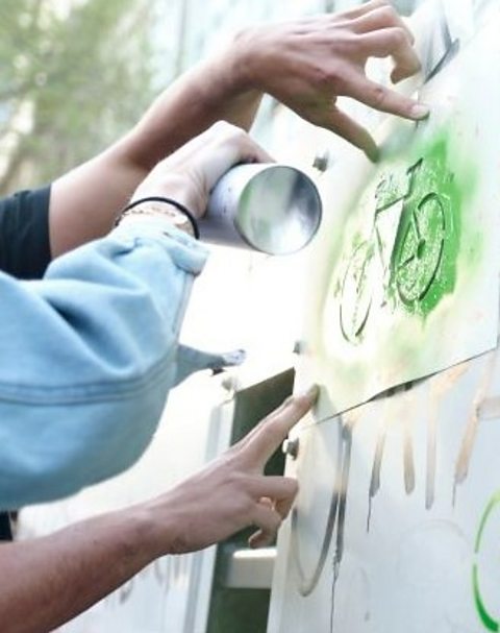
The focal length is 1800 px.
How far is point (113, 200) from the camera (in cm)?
189.6
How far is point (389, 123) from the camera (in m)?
1.623
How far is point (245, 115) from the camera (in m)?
1.800
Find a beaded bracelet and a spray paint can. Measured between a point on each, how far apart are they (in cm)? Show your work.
Beaded bracelet: pixel (166, 202), depth ≈ 141.6 cm
Spray paint can: pixel (263, 209), depth ≈ 154.9 cm
Difference in the image plane ≈ 7.7 cm
Depth difference = 154.9 - 141.6 = 13.3 cm
Total distance = √(difference in the image plane² + depth difference²) = √(7.7² + 13.3²) = 15.4 cm
